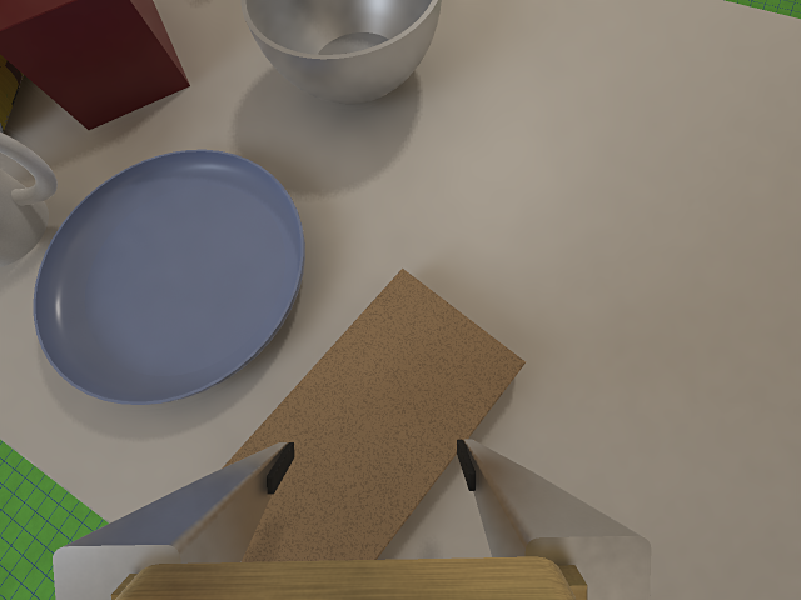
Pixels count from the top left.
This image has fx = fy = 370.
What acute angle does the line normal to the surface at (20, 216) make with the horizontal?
6 deg
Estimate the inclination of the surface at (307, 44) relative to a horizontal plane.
46 deg
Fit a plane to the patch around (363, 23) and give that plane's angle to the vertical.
46 deg
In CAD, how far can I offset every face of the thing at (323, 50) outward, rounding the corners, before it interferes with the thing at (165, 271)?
56 millimeters
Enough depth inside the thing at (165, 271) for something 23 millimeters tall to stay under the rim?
No
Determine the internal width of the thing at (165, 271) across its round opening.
161 millimeters
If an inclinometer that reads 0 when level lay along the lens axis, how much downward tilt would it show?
71 deg
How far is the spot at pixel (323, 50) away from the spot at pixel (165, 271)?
201 millimeters
